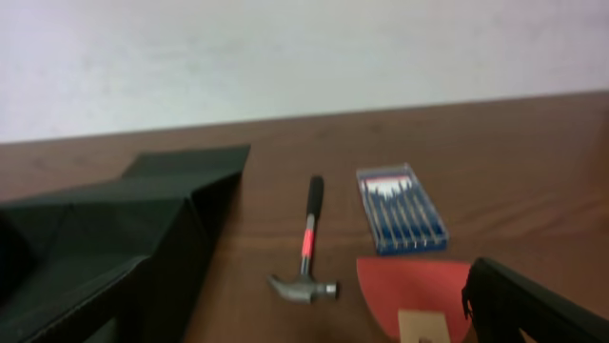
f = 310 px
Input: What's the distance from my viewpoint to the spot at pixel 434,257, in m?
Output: I'd estimate 0.291 meters.
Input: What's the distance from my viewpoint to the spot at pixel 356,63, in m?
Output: I'd estimate 0.556 meters.
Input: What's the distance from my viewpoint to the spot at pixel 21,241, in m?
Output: I'd estimate 0.309 meters.
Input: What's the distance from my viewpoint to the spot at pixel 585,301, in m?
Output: I'd estimate 0.242 meters.
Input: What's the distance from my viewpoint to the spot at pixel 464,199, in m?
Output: I'd estimate 0.357 meters.
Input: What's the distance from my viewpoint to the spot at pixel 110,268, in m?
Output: I'd estimate 0.316 meters.
